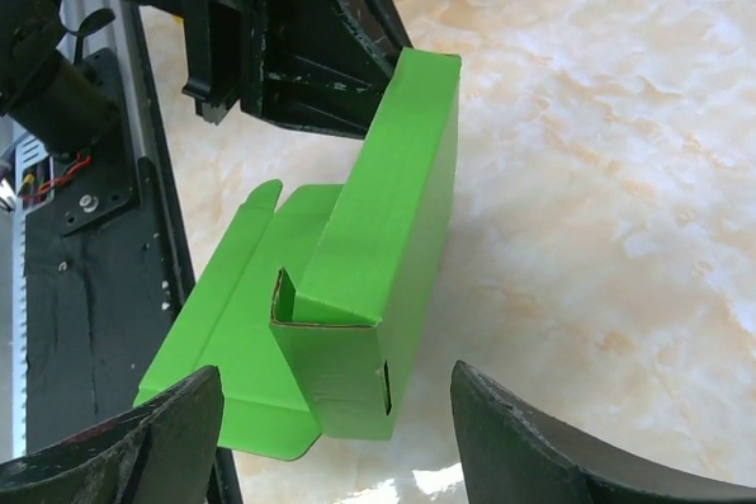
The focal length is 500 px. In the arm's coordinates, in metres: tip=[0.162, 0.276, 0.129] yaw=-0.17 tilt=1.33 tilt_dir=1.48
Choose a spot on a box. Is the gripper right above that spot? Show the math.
Box: at (363, 292)
Where the gripper would land: (339, 378)
Gap right in the picture: about 0.014 m
Gap up in the picture: about 0.015 m
Picture right, in the arm's axes = (cos(yaw), sin(yaw)) = (cos(-0.17), sin(-0.17)) = (0.986, -0.169)
Picture up, in the arm's axes = (-sin(yaw), cos(yaw)) = (0.169, 0.986)
Move = gap right * picture right + gap up * picture up = 0.014 * (0.986, -0.169) + 0.015 * (0.169, 0.986) = (0.016, 0.012) m
Goal = tip + move = (0.162, 0.276) + (0.016, 0.012) = (0.178, 0.288) m
Length of the move = sqrt(0.016^2 + 0.012^2) = 0.02000 m
Lined up (within 0.02 m)? 0.02000 >= 0.02, so no
